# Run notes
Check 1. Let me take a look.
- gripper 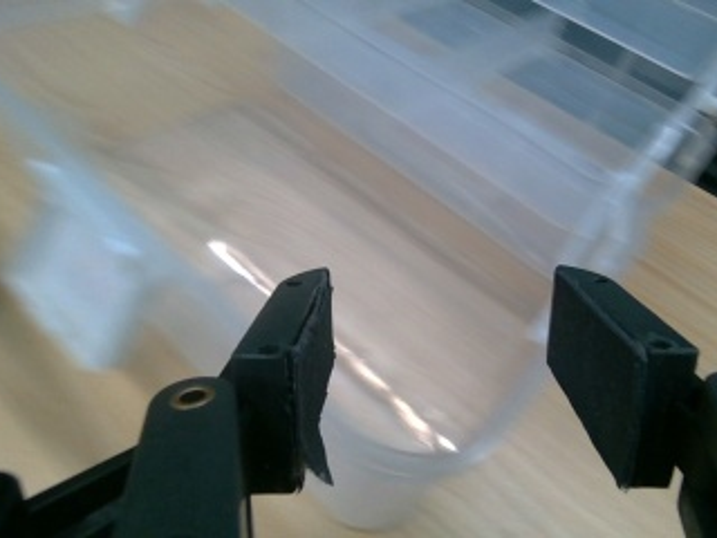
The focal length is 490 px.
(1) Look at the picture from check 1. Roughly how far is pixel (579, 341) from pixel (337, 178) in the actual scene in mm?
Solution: About 297 mm
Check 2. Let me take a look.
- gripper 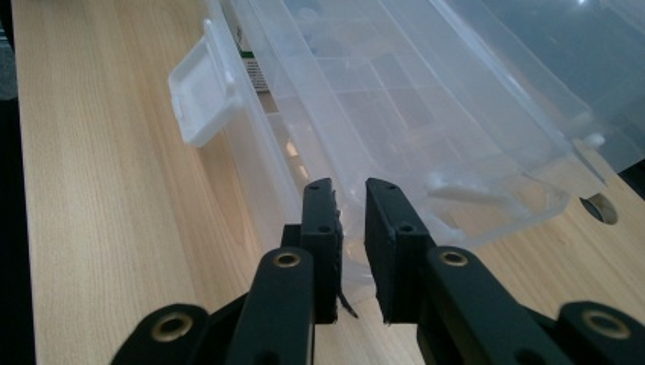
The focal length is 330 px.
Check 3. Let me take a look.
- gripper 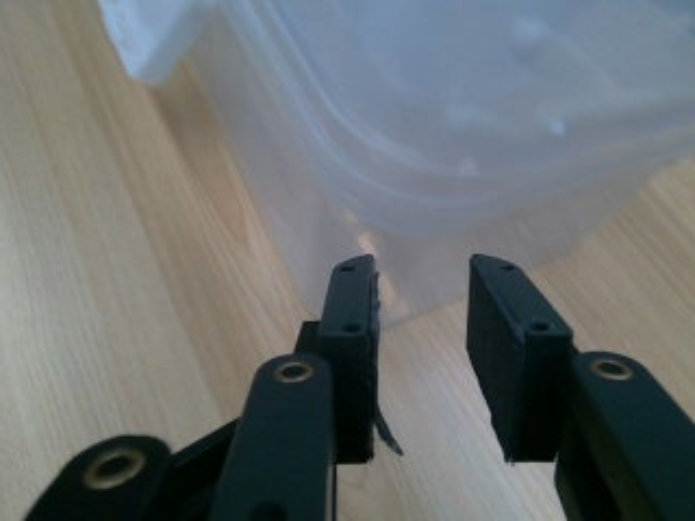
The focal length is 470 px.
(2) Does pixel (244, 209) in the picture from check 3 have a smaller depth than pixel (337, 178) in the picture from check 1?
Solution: Yes
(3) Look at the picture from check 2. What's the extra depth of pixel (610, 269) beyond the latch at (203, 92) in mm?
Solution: About 105 mm
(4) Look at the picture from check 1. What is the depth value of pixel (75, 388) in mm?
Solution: About 245 mm
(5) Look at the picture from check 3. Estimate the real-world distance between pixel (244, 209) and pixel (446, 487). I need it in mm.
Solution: About 157 mm
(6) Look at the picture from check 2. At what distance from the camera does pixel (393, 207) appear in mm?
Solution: About 90 mm
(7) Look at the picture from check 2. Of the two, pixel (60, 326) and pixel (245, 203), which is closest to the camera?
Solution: Pixel (60, 326)
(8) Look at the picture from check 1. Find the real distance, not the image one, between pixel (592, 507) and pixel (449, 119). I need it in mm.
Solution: About 312 mm
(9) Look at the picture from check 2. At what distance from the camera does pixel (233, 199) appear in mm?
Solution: About 258 mm
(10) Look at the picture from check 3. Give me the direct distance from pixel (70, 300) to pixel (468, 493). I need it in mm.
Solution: About 181 mm
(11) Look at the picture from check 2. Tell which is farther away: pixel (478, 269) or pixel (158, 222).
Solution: Pixel (158, 222)
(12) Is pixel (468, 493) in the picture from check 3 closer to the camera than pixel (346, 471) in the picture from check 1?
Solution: Yes
